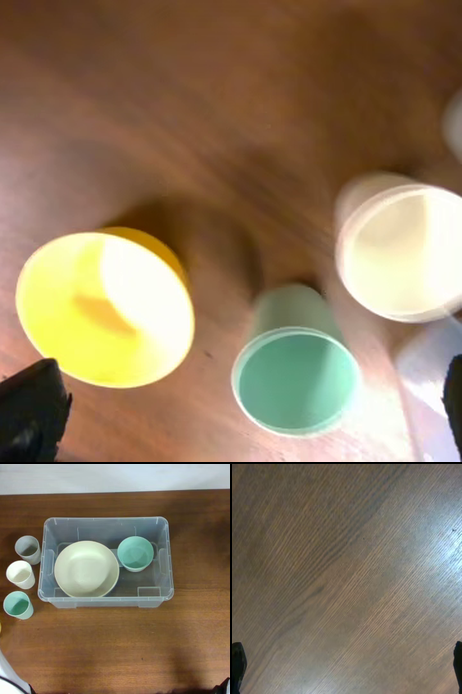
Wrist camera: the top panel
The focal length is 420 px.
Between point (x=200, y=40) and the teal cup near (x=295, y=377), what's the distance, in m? 0.241m or so.
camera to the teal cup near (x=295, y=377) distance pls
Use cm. The depth is 30.0cm.
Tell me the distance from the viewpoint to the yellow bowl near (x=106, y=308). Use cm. It's 34.4cm away.
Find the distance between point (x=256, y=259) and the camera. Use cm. That's 31.7cm.
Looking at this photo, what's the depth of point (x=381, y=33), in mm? Its depth is about 258mm.
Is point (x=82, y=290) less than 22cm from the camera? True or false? false
